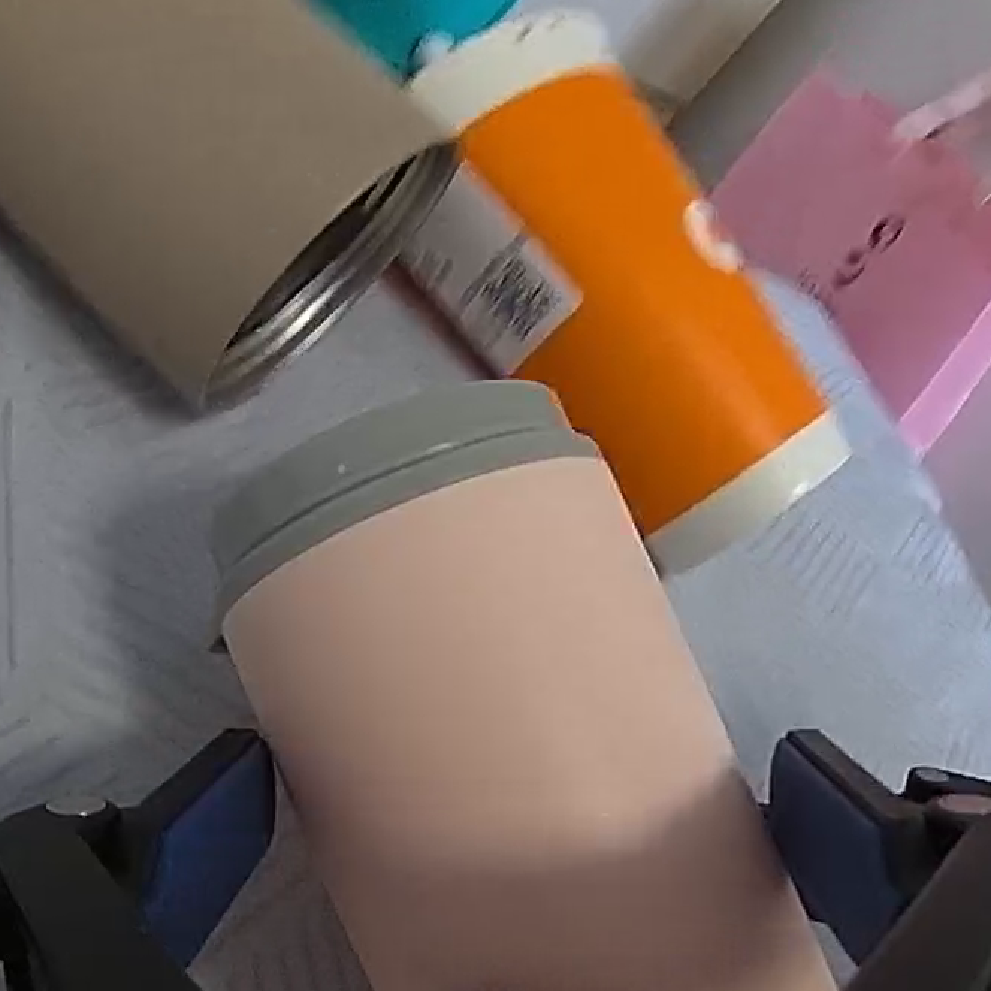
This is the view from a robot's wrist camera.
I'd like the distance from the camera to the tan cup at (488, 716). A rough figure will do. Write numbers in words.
five inches
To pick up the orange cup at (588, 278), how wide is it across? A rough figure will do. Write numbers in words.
three inches
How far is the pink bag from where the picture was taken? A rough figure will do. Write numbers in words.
thirty-six inches
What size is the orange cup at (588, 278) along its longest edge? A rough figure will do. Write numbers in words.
five inches
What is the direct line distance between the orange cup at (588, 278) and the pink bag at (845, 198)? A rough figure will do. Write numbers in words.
twenty-nine inches
